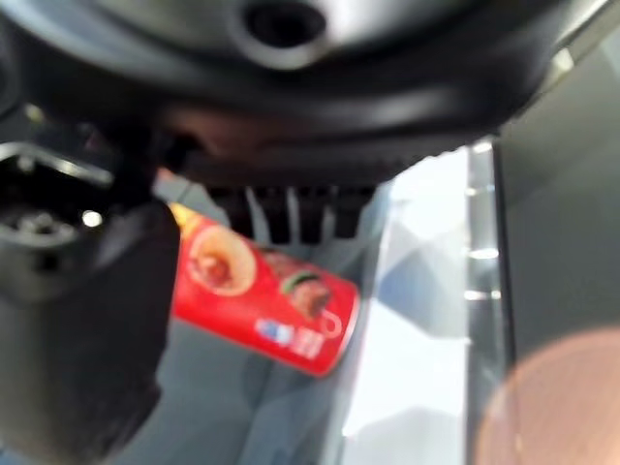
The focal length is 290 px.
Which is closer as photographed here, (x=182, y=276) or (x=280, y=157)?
(x=280, y=157)

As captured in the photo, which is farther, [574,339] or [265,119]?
[574,339]

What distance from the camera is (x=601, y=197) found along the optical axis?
0.140 meters

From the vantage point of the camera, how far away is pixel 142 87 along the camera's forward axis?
0.044m

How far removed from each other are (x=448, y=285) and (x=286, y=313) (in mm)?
78

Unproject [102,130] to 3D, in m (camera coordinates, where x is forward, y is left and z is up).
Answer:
(0.051, 0.036, 0.020)

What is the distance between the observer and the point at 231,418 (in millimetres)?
303

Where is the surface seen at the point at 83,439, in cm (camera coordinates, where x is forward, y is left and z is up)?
(6.8, 5.3, -4.6)

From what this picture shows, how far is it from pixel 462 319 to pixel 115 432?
0.129m

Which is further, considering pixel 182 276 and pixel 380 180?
pixel 182 276

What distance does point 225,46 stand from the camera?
4.2 centimetres

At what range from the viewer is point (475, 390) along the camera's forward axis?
0.113 meters

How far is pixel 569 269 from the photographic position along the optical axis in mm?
134

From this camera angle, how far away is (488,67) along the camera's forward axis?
46 mm

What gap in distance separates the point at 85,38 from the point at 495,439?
6.11 inches

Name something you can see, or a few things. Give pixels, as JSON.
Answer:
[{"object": "red can", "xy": [262, 301]}]

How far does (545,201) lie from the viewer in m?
0.161

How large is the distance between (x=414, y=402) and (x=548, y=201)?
0.130 metres
